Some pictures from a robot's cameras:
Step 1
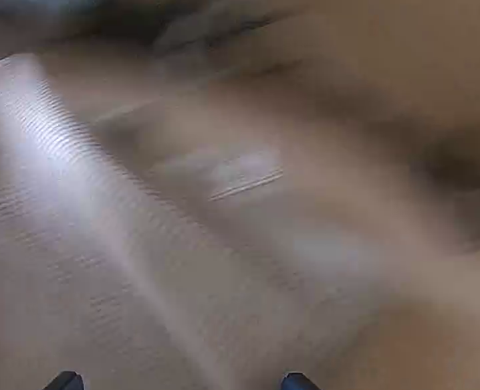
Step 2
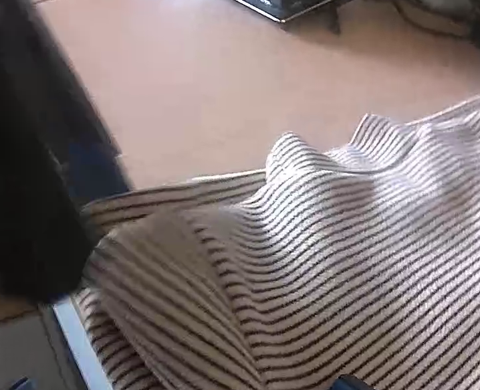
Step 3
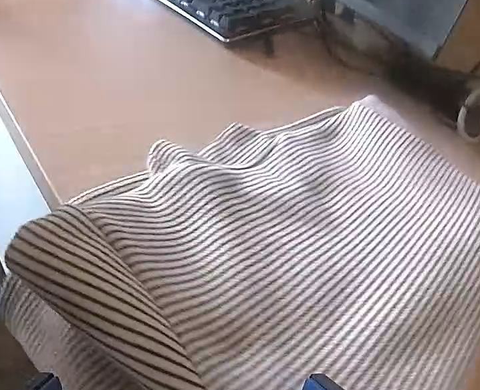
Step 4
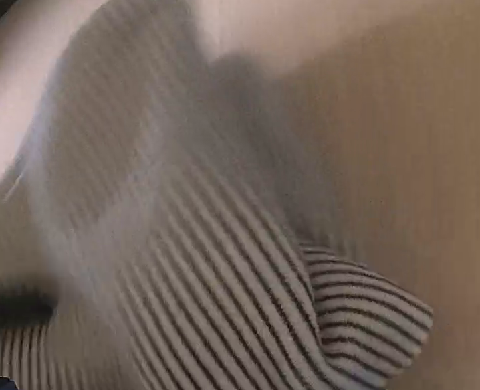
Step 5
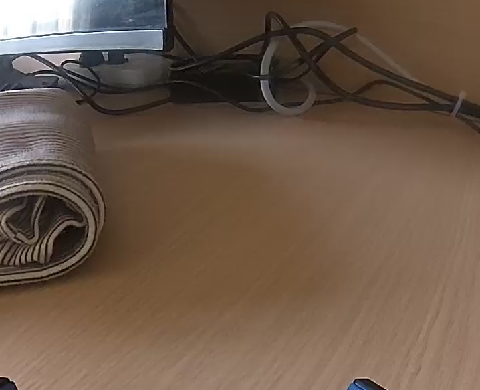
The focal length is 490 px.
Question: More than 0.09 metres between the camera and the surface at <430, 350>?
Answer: Yes

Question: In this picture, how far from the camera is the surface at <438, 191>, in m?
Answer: 0.310 metres

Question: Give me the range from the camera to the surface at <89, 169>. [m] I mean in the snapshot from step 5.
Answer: 0.253 metres

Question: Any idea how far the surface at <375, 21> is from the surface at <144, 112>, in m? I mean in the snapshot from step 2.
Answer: 0.285 metres

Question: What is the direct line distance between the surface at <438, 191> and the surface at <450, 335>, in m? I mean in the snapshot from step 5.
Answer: 0.136 metres

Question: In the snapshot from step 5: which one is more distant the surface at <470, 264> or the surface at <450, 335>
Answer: The surface at <470, 264>

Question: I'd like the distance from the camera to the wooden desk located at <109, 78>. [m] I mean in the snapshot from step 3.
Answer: 0.357 metres

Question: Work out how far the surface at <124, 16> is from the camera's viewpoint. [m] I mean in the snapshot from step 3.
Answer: 0.480 metres

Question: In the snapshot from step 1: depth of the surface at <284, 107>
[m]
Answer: 0.424 metres

